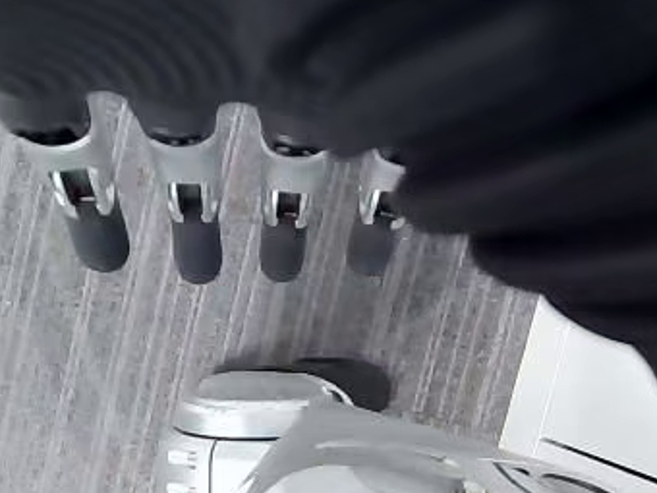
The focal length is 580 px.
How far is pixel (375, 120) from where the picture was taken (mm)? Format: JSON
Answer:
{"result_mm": 73}
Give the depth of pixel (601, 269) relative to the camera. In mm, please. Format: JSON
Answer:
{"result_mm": 67}
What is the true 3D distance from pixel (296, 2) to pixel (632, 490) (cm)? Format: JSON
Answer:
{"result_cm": 42.9}
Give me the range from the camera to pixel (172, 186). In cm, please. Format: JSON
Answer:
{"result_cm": 16.0}
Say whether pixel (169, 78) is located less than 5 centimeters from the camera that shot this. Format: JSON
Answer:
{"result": false}
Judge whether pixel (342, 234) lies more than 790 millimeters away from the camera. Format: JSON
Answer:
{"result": false}
